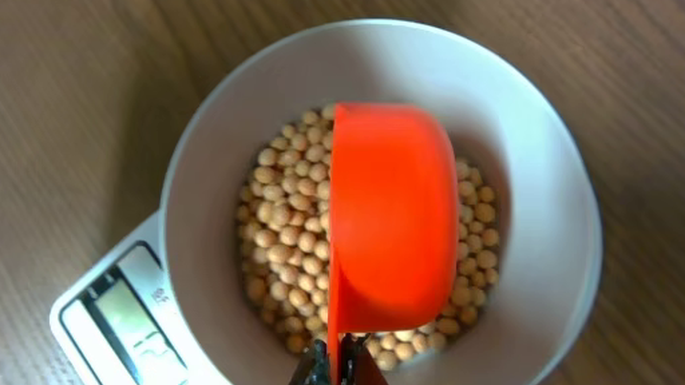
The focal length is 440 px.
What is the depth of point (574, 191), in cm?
11.7
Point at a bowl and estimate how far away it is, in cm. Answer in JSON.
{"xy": [376, 62], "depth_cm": 13.8}
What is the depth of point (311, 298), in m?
0.150
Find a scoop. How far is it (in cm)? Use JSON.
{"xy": [395, 195], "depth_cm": 9.2}
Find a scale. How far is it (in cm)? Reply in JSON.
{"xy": [123, 337], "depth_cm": 18.7}
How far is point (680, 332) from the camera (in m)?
0.187
